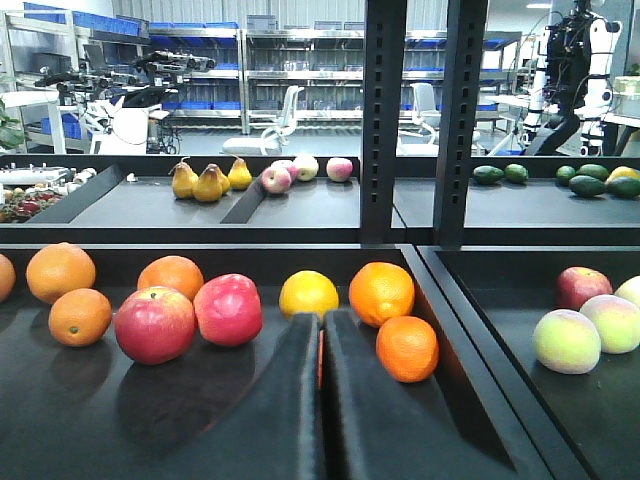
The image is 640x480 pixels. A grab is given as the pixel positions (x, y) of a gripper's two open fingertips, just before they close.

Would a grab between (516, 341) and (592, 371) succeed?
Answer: No

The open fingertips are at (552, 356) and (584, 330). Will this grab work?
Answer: Yes

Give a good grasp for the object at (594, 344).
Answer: [[529, 329], [603, 356]]

